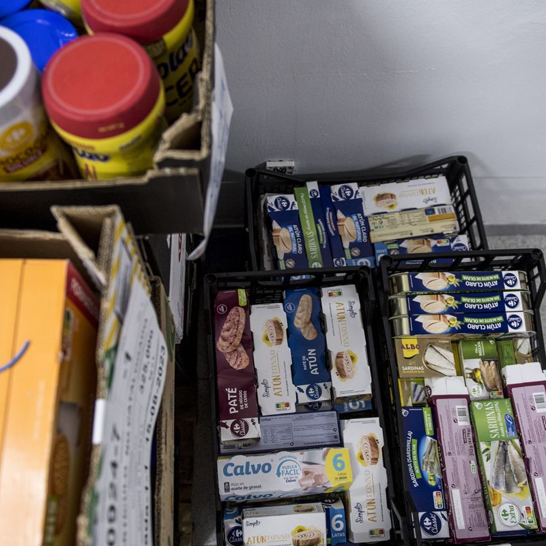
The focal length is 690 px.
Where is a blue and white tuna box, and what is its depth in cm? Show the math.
Location: (283, 474)
Edge pixels: (219, 479), (350, 467)
Span in the image = √((350 - 219)² + (479 - 467)²) = 132 px
Physical span ≈ 17.7 cm
Distance from the camera = focal length · physical span / span in the image = 690 · 17.7 / 132 = 92.5 cm
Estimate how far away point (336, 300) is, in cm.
101.9
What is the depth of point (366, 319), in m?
0.997
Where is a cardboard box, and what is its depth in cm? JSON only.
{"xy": [542, 448], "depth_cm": 94.2}
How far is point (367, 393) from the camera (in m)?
0.968
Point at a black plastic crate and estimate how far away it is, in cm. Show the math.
Location: (366, 179)
Edge pixels: (247, 200), (475, 192)
Span in the image = √((475 - 247)² + (200 - 192)²) = 228 px
Physical span ≈ 37.7 cm
Distance from the camera = focal length · physical span / span in the image = 690 · 37.7 / 228 = 114.1 cm
